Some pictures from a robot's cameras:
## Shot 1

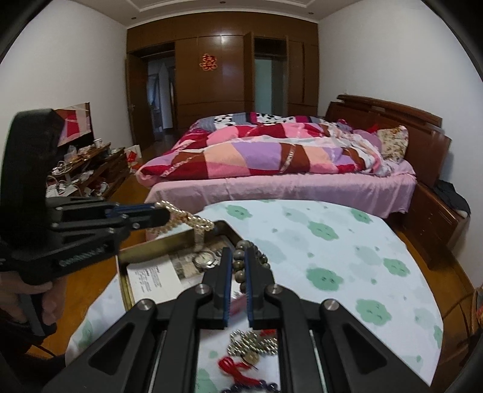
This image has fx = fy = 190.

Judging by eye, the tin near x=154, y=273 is 27 cm from the camera.
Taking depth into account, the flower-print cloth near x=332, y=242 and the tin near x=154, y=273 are 34 cm apart.
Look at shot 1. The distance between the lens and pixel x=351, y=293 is 23 cm.
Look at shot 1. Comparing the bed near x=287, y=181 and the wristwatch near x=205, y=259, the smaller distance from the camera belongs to the wristwatch.
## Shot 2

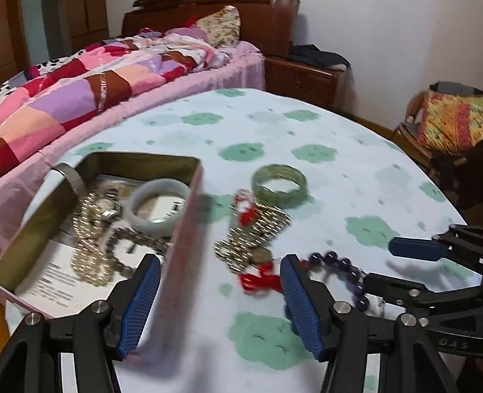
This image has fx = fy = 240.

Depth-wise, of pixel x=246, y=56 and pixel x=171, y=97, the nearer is pixel x=171, y=97.
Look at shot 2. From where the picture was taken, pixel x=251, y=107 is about 45 cm away.
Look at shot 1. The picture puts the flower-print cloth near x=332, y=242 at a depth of 33 cm.
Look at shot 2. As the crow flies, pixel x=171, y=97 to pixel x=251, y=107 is 70 cm.
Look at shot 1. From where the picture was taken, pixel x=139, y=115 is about 295 cm away.
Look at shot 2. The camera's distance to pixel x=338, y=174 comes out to 32 cm.
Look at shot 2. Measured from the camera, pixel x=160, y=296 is 14 cm away.
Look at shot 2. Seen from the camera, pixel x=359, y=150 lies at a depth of 36 cm.
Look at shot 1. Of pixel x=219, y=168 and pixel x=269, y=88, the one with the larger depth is pixel x=269, y=88.
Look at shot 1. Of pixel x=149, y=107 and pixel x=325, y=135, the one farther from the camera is pixel x=149, y=107.
